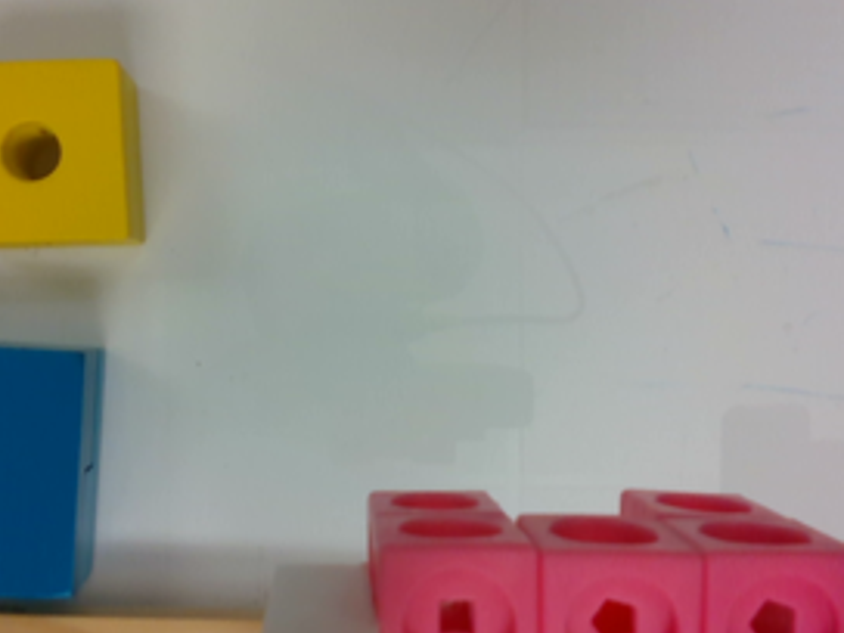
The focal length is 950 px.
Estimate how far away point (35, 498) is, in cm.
26.9
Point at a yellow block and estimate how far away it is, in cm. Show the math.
Position in the image: (38, 134)
Edge pixels: (36, 64), (42, 244)
Size in the image = sqrt((42 - 36)**2 + (244 - 64)**2) = 180 px
Actual size ~ 4.9 cm
Depth = focal length * actual size / size in the image = 950 * 4.9 / 180 = 25.9 cm
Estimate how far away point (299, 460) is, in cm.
30.0
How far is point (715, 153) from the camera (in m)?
0.303
